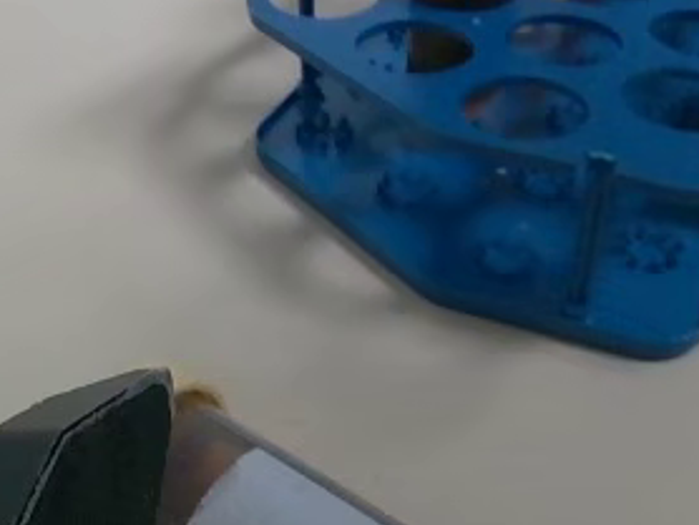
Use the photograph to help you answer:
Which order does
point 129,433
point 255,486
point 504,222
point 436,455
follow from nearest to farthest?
point 129,433
point 255,486
point 436,455
point 504,222

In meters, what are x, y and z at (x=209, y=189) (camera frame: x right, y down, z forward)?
(-0.037, -0.019, 0.267)

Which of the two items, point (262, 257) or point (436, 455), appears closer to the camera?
point (436, 455)

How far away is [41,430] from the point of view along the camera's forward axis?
3.13 inches

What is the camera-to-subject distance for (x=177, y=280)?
23.7cm

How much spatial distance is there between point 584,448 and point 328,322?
0.211 ft

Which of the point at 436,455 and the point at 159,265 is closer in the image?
the point at 436,455

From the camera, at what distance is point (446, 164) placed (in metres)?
0.252

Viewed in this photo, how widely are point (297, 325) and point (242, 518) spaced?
0.074 meters

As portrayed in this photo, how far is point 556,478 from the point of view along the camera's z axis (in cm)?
18.8

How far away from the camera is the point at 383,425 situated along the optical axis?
0.655 ft

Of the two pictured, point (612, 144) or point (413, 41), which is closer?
point (612, 144)

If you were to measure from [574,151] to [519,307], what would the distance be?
0.125ft

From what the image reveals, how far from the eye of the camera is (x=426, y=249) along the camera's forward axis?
0.236 metres

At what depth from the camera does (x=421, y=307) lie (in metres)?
0.229

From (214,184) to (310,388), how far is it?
8.2 cm

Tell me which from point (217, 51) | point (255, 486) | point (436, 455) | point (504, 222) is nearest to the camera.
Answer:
point (255, 486)

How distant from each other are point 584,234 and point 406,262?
44 millimetres

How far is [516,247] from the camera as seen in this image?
232 millimetres

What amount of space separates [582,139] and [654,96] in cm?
3.5

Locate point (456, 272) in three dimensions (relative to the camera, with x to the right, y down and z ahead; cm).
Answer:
(2.5, 0.3, 23.0)

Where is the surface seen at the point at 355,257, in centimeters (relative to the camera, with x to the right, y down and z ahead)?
(0.2, -0.1, 24.4)

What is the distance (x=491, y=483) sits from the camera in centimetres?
18.7
